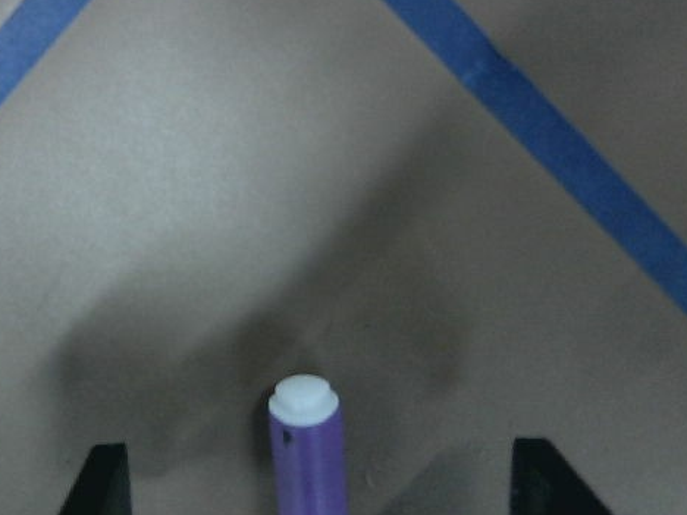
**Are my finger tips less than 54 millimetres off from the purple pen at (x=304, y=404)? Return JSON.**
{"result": true}

